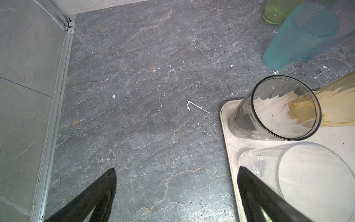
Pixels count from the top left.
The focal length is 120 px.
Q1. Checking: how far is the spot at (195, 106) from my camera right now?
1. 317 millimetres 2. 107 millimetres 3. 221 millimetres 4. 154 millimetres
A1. 1

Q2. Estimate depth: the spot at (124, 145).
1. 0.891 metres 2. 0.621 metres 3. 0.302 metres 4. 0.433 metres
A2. 3

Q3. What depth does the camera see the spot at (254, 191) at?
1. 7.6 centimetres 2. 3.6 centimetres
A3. 1

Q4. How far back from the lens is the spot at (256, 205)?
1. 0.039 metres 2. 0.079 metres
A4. 2

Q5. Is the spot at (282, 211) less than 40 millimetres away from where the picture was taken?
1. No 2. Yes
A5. 1

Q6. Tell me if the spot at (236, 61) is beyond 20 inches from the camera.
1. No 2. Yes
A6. 1

